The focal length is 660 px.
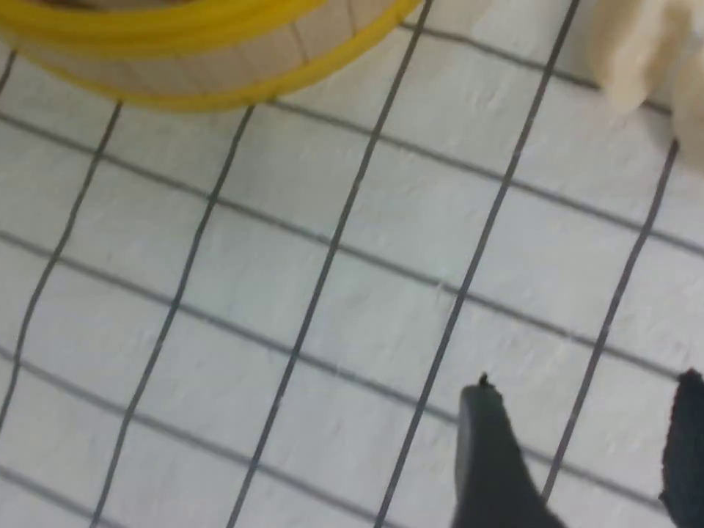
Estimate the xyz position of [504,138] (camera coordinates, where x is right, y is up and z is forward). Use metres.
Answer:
(0.054, 0.044, 0.238)

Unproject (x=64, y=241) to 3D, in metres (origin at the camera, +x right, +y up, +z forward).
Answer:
(-0.109, 0.008, 0.249)

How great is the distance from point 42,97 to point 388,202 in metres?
0.140

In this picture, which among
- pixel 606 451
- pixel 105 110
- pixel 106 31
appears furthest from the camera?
pixel 105 110

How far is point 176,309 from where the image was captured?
243mm

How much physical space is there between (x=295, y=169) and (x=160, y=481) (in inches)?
4.88

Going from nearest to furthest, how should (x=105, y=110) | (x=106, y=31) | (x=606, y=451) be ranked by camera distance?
(x=106, y=31) → (x=606, y=451) → (x=105, y=110)

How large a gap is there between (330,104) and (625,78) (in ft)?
0.330

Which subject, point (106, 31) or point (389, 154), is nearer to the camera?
point (106, 31)

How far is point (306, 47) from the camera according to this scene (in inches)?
8.69

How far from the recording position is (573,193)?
234 mm

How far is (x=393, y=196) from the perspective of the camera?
0.785 feet

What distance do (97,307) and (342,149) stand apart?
0.108 metres

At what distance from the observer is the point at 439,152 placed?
0.239m

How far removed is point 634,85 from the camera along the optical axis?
0.756 feet

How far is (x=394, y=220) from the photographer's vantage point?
23.9 cm

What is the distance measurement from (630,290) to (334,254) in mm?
102

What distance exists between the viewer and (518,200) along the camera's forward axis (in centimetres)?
23.5

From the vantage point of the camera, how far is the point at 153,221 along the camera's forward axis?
0.247 m

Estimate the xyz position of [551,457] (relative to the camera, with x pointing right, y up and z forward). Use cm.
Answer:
(6.7, -6.6, 22.8)

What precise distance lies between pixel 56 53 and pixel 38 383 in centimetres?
12.0

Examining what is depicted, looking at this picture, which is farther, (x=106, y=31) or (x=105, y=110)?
(x=105, y=110)

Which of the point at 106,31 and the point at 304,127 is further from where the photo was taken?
the point at 304,127
